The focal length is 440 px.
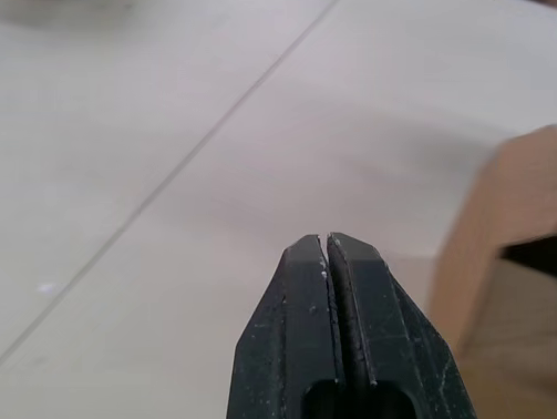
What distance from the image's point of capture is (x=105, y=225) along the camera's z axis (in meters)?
0.243

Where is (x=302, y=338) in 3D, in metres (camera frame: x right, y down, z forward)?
(0.003, 0.018, 0.062)

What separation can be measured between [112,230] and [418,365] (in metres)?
0.213

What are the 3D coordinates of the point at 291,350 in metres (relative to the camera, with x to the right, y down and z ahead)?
(0.002, 0.019, 0.060)

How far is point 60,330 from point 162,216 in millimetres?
78

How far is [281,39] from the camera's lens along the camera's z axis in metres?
0.384

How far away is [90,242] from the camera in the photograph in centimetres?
23.6

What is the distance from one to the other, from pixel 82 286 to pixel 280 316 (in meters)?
0.186

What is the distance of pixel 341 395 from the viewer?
6.0cm

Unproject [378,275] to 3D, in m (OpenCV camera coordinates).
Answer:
(0.017, 0.011, 0.073)

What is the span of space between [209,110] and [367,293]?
0.263 metres

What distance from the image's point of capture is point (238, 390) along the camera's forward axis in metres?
0.059

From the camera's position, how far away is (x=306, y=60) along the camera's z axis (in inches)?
14.39

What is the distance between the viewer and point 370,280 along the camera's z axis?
0.072 m

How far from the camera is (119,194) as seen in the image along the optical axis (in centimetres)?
25.6

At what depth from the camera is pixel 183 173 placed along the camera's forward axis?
269 millimetres
